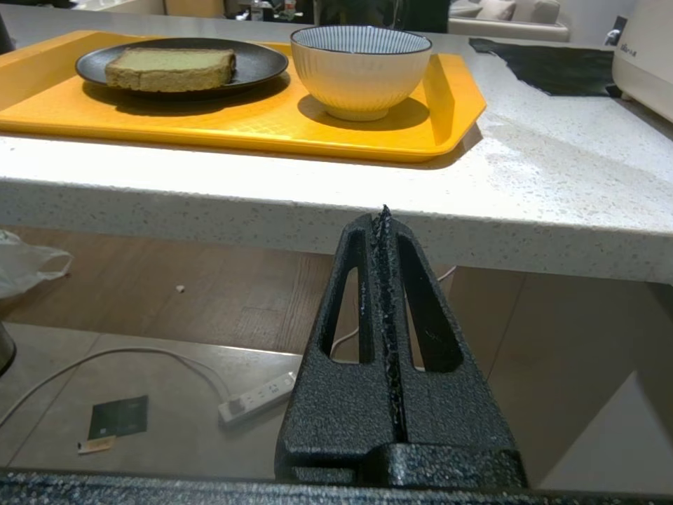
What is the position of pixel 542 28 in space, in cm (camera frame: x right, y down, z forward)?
(84.3, -92.0, 185.1)

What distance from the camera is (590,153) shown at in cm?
36.2

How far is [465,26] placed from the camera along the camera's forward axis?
5.870 ft

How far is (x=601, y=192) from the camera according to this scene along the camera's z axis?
30.6cm

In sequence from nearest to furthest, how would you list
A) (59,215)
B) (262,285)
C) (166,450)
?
(59,215), (166,450), (262,285)

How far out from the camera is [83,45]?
0.479 meters

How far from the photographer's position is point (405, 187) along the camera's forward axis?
29.7cm

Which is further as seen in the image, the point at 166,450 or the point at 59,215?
the point at 166,450

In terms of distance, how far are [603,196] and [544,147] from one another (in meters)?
0.079

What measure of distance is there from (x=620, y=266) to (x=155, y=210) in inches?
11.63

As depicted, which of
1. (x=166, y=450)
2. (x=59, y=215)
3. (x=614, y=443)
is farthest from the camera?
(x=166, y=450)

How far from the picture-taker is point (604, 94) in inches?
19.17

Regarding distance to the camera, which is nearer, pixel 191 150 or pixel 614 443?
pixel 191 150

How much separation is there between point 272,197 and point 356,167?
2.76 inches

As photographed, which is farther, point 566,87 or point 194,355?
point 194,355

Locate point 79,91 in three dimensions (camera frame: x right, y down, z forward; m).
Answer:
(-0.243, -0.152, 0.420)

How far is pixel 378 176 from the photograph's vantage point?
1.010ft

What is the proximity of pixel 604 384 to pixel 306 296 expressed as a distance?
1.159 m

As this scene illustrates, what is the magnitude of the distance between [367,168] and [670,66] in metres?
0.291

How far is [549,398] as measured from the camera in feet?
1.670

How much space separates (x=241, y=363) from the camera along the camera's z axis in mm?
1234

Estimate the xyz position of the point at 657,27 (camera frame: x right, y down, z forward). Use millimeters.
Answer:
(289, -203, 406)

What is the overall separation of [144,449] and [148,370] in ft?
0.706
